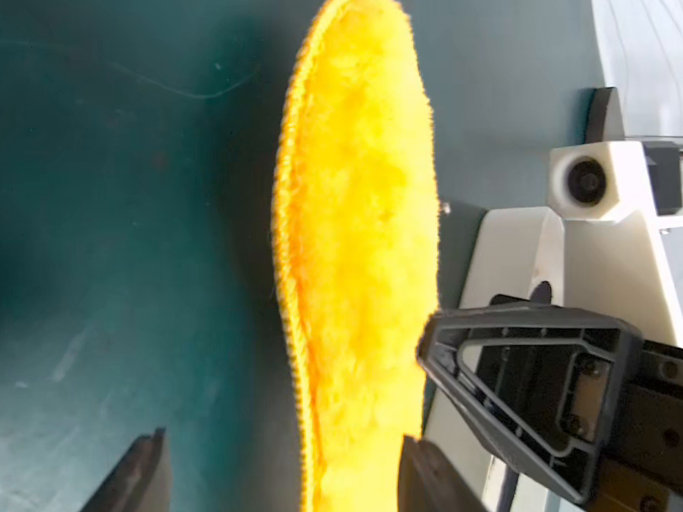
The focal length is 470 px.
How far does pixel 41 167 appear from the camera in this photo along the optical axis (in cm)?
9.9

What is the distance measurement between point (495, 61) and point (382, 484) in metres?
0.263

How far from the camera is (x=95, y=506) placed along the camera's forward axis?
0.243ft

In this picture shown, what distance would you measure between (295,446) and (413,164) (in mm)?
115

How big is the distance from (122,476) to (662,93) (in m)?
0.807

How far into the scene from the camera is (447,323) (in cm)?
16.9

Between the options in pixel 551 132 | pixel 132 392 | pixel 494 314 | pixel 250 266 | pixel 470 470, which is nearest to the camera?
pixel 132 392

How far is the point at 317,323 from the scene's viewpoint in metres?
0.140

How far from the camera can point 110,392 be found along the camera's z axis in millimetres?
124

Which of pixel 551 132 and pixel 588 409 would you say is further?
pixel 551 132

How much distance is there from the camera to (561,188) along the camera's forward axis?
0.682ft

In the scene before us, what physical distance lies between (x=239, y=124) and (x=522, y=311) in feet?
0.397

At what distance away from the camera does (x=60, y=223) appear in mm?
105

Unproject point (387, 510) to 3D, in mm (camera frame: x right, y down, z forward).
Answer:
(13, 73, 158)

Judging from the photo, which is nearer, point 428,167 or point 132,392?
point 132,392

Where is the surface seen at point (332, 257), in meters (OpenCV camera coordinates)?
(-0.003, 0.000, 0.140)

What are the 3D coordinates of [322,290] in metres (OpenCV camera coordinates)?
(-0.006, 0.009, 0.140)

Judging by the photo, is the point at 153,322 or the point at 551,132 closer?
the point at 153,322

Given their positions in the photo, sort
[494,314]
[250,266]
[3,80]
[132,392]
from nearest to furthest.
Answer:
[3,80] → [132,392] → [250,266] → [494,314]

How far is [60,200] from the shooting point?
0.340 ft

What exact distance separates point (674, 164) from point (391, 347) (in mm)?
155

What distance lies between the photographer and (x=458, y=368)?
17.5 cm

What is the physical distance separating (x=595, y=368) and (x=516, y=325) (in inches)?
1.24
